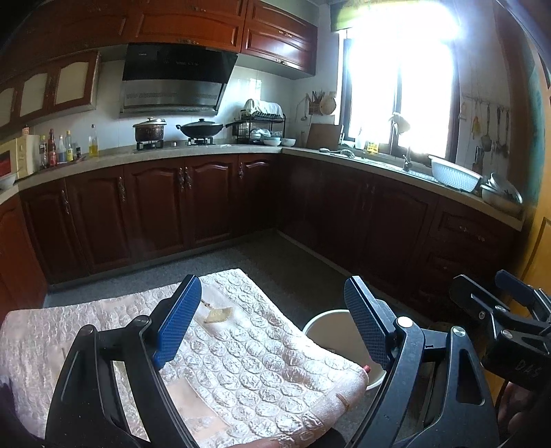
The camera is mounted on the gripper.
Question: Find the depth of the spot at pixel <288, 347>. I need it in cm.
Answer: 35.4 centimeters.

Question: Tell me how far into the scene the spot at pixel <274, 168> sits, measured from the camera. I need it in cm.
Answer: 175.3 centimeters.

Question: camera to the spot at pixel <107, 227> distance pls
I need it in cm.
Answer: 104.1 centimeters.

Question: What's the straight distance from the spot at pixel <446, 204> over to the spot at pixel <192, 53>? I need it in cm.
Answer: 195.7 centimeters.

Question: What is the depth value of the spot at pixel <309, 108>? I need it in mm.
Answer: 2021 millimeters.

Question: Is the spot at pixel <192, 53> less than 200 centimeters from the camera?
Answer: Yes.

